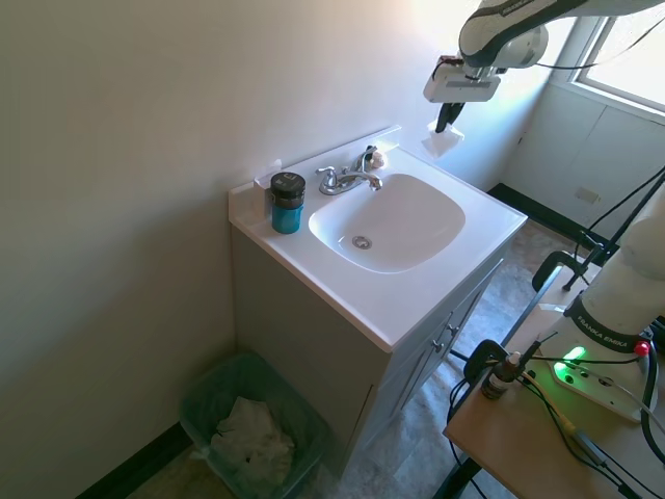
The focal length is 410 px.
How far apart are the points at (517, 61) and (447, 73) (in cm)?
14.9
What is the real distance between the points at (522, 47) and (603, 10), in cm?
15.3
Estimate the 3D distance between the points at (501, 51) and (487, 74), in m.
0.169
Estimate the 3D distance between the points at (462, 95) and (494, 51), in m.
0.221
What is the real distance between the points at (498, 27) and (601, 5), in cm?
15.1
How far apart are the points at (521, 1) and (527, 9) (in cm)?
1.9
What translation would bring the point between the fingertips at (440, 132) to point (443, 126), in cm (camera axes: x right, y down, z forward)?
0.0, -0.7, -2.9
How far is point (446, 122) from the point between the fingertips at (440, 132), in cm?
4.0
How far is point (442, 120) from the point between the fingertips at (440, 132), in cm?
4.1
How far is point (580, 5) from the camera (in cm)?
60.9
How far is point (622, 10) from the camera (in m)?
0.606
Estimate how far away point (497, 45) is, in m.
0.716
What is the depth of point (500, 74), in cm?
92.9
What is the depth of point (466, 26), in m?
0.749
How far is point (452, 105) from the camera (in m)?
0.973
